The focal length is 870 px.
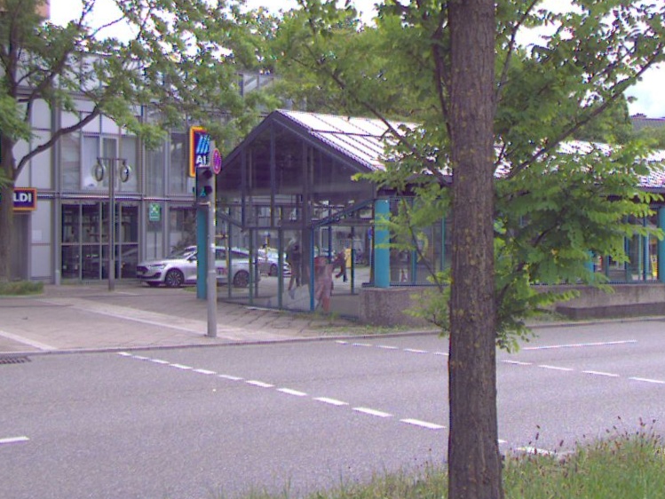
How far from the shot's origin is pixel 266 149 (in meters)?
20.4

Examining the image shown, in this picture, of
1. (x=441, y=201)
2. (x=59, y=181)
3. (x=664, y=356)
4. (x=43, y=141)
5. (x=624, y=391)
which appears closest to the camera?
(x=441, y=201)

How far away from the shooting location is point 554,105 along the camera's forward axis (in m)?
3.48

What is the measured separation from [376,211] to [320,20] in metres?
0.82

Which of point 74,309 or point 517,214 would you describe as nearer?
point 517,214

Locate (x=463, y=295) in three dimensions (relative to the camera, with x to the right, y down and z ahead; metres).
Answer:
(0.49, 0.16, 3.34)

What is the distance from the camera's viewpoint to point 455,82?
3251 mm

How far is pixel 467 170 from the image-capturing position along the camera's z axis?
3.35m

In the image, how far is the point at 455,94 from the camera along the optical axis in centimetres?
329

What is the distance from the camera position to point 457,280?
3.36 meters

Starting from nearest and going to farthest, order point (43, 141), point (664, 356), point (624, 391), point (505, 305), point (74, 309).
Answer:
point (505, 305) → point (624, 391) → point (664, 356) → point (74, 309) → point (43, 141)

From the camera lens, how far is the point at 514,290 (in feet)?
12.5

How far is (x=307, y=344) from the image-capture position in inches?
546

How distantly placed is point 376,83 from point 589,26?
1.25 m

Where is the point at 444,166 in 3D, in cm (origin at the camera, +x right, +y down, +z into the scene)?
(43, -31, 336)

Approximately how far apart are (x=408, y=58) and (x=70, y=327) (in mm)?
12653

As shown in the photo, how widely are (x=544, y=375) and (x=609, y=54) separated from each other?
6.84m

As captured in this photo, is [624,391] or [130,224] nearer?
[624,391]

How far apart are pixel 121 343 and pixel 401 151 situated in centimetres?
1067

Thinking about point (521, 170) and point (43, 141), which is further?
point (43, 141)

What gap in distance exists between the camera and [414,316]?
142 inches

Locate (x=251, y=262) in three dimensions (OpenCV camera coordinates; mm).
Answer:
(-2273, 347, 24321)

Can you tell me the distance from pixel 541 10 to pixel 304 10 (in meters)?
1.04
